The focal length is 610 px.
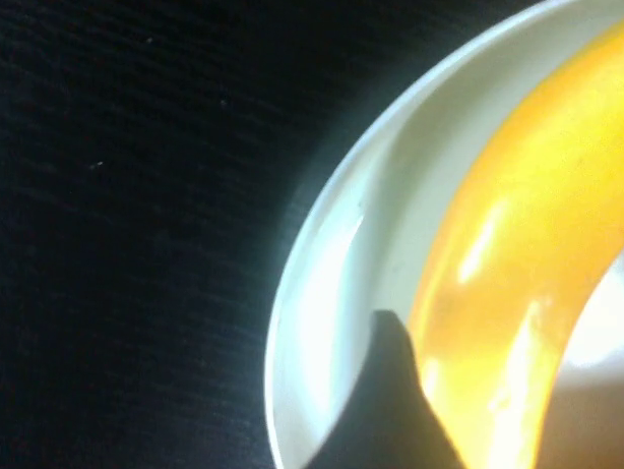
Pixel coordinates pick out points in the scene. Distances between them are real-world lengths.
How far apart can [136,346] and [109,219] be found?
32 millimetres

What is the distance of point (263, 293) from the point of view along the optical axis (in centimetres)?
14.6

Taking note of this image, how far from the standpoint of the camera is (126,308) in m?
0.143

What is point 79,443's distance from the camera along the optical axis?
15.3 centimetres

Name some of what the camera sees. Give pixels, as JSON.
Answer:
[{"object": "banana", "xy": [512, 243]}]

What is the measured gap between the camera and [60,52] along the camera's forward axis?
0.124 meters

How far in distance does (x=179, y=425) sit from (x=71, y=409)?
27 millimetres

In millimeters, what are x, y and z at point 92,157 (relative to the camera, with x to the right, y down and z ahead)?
(-47, -17, 131)

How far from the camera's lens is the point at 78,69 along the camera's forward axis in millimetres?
126

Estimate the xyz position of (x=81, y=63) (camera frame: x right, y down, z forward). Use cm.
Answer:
(-4.7, -3.5, 12.5)

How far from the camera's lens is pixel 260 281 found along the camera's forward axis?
145 mm

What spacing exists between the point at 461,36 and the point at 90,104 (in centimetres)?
7.9

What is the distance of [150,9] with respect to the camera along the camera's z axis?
123 millimetres

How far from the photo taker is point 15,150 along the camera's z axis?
129mm
